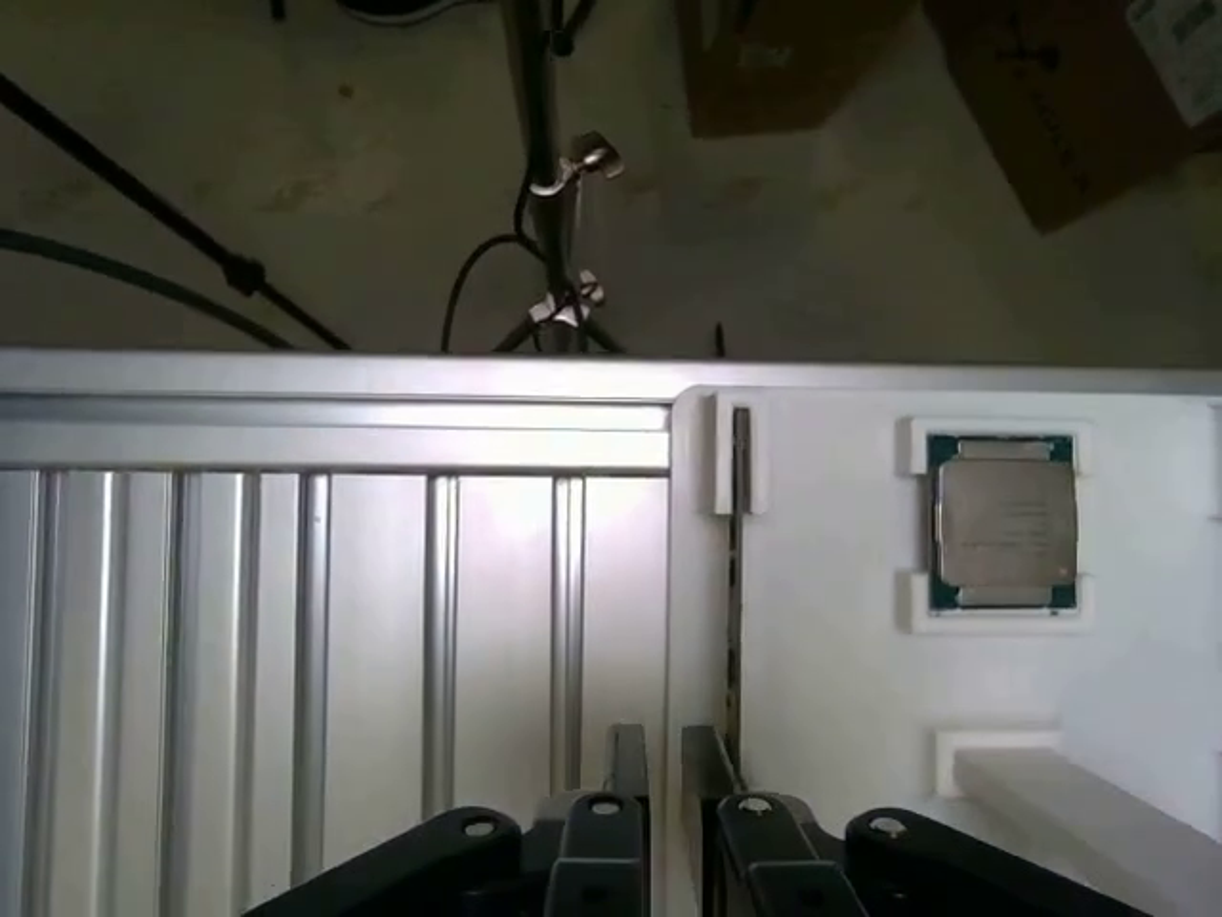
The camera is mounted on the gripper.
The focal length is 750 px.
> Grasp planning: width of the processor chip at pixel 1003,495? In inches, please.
Around 1.7 in across.
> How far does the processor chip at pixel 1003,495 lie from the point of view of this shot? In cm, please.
22.2 cm, roughly.
